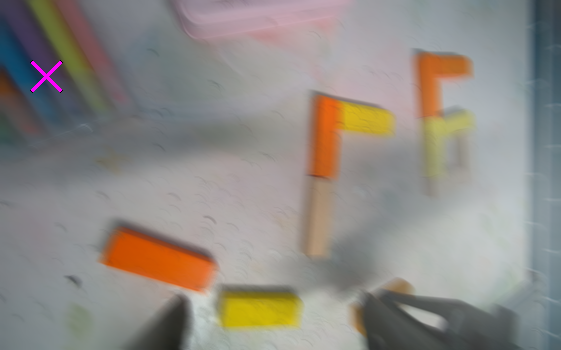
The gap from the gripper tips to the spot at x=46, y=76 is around 21.5 cm.
